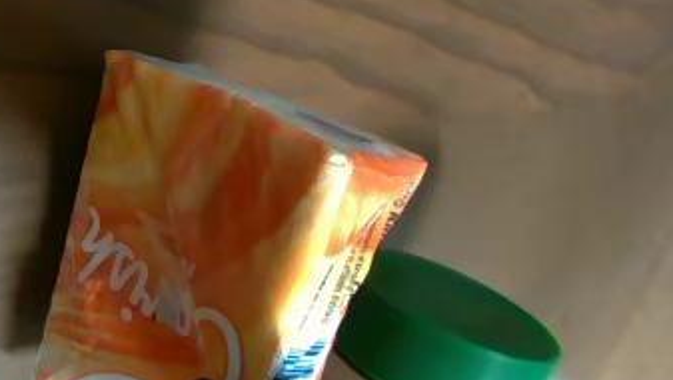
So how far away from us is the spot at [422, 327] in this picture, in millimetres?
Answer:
Close to 179 millimetres.
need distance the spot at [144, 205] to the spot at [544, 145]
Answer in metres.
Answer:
Around 0.261 metres, point to point.
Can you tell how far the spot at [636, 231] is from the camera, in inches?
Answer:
About 25.0 inches from the camera.
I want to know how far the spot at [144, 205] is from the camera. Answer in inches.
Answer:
3.8 inches.
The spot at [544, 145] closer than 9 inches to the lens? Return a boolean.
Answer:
False
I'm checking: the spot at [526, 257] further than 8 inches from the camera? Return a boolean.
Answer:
True
